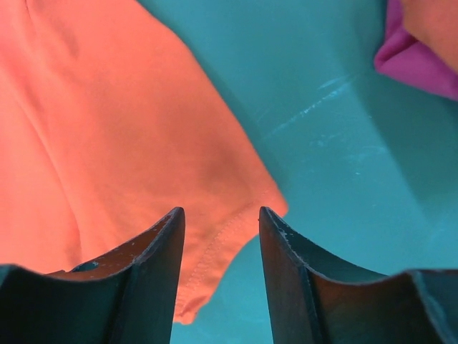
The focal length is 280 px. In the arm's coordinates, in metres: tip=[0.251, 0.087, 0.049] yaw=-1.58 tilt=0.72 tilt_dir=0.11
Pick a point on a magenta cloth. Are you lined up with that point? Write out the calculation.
Magenta cloth: pixel (404, 59)
Where the gripper would land, going straight down: (228, 195)
Gap right in the picture ≈ 0.093 m
Gap up in the picture ≈ 0.081 m
Picture right, in the arm's axes = (cos(yaw), sin(yaw)) = (cos(-1.58), sin(-1.58)) = (-0.009, -1.000)
Picture up, in the arm's axes = (-sin(yaw), cos(yaw)) = (1.000, -0.009)
Move = gap right × picture right + gap up × picture up = 0.093 × (-0.009, -1.000) + 0.081 × (1.000, -0.009) = (0.080, -0.094) m
New position = tip + move = (0.251, 0.087) + (0.080, -0.094) = (0.331, -0.007) m
Length of the move = √(0.080² + (-0.094)²) = 0.123 m
Lined up (within 0.02 m)? 0.123 ≥ 0.02, so no
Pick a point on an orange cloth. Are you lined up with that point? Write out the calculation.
Orange cloth: pixel (119, 134)
Where the gripper would land, going straight down: (228, 195)
Gap right in the picture ≈ -0.071 m
Gap up in the picture ≈ 0.039 m
Picture right, in the arm's axes = (cos(yaw), sin(yaw)) = (cos(-1.58), sin(-1.58)) = (-0.009, -1.000)
Picture up, in the arm's axes = (-sin(yaw), cos(yaw)) = (1.000, -0.009)
Move = gap right × picture right + gap up × picture up = -0.071 × (-0.009, -1.000) + 0.039 × (1.000, -0.009) = (0.040, 0.071) m
New position = tip + move = (0.251, 0.087) + (0.040, 0.071) = (0.291, 0.158) m
Length of the move = √(0.040² + 0.071²) = 0.081 m
Lined up (within 0.02 m)? 0.081 ≥ 0.02, so no
